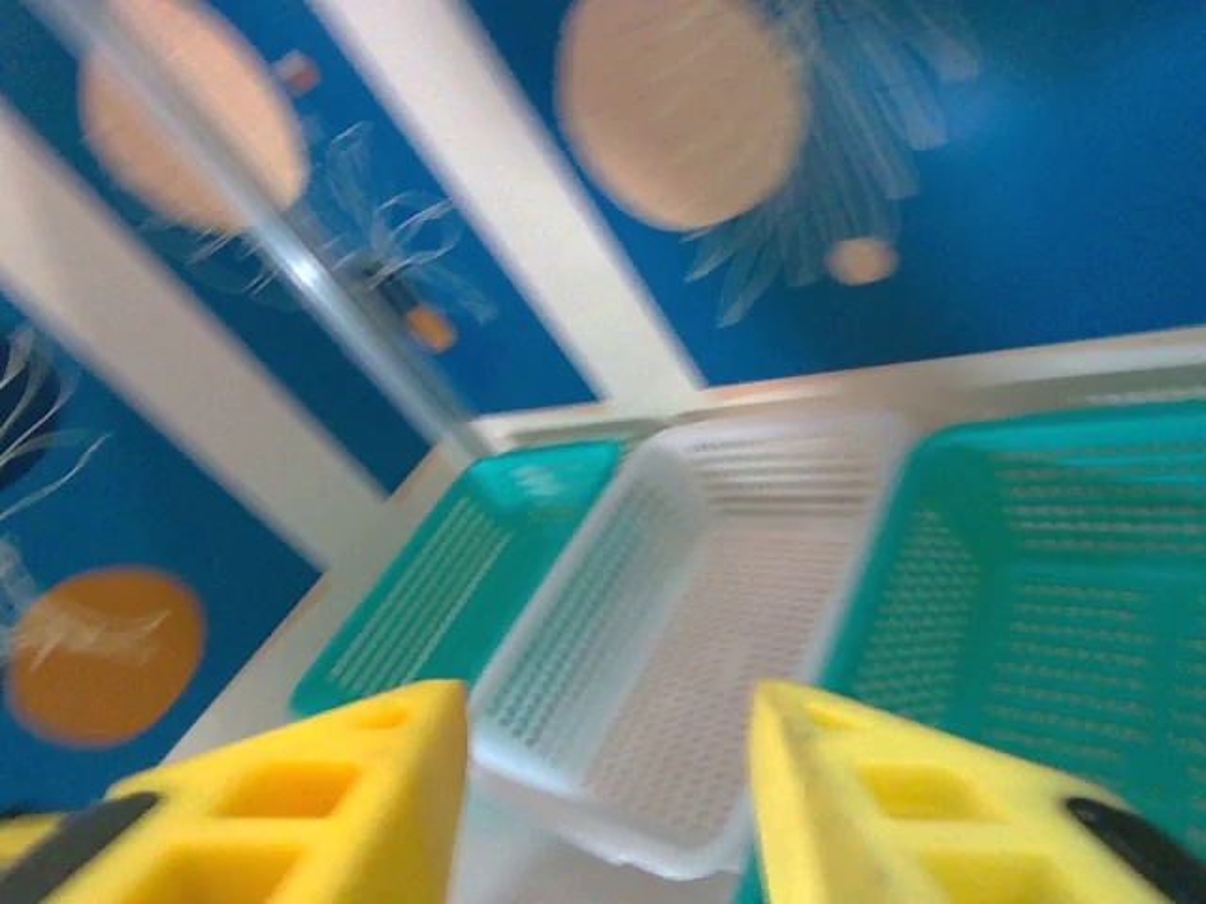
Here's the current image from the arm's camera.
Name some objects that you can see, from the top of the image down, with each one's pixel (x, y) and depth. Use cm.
1. white plastic basket: [718, 560]; 67.3 cm
2. teal plastic basket: [1031, 586]; 48.3 cm
3. teal plastic basket: [451, 596]; 83.9 cm

